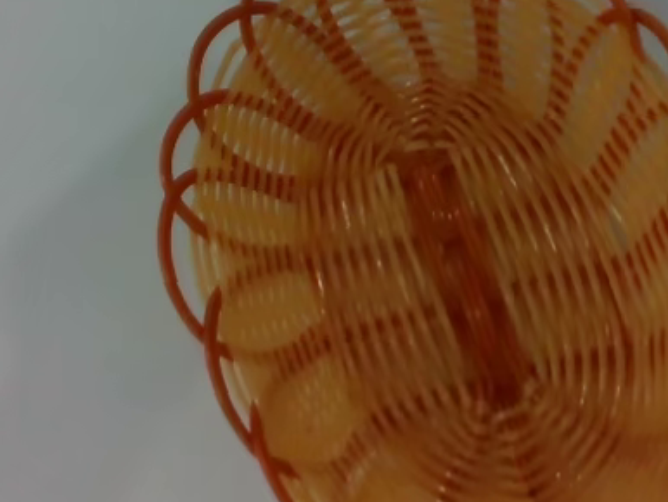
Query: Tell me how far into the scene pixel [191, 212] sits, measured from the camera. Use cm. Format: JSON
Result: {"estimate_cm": 26.5}
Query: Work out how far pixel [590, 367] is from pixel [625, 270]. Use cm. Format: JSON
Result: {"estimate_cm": 2.6}
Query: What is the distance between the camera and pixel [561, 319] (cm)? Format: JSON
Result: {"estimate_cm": 26.4}
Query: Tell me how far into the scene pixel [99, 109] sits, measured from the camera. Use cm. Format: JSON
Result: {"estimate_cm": 34.9}
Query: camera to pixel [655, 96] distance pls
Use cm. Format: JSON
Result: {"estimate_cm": 25.2}
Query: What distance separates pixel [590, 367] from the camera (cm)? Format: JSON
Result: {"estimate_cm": 25.9}
